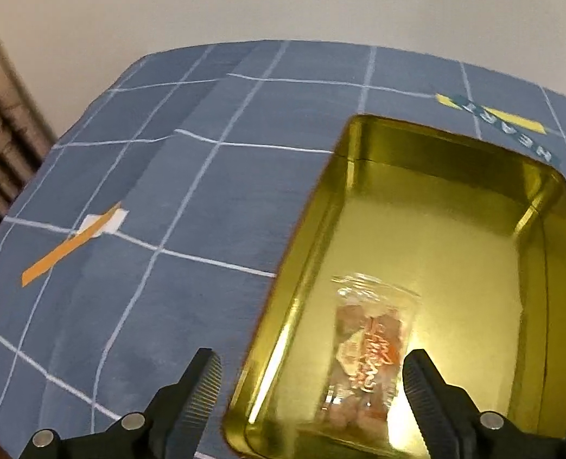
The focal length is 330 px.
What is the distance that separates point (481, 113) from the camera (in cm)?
30.6

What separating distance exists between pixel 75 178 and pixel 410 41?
0.456 meters

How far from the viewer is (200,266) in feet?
0.760

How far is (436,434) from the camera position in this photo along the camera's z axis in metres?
0.069

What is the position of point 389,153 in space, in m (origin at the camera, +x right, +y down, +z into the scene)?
(0.081, -0.061, 0.246)

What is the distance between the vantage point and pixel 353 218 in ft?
0.779

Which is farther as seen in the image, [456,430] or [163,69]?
[163,69]

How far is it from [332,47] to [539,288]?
0.391m

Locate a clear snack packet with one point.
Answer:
(370, 350)

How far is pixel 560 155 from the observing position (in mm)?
262

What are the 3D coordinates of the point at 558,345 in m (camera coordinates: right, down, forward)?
(0.168, 0.066, 0.144)

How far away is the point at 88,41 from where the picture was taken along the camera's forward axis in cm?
51.9

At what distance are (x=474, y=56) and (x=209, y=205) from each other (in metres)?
0.400

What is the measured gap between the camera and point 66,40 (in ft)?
1.702

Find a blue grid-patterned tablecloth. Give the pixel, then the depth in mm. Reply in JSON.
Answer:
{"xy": [161, 204], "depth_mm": 270}

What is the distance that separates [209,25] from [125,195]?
0.337 m

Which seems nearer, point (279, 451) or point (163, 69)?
point (279, 451)

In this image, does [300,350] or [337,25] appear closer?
[300,350]

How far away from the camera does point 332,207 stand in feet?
0.767
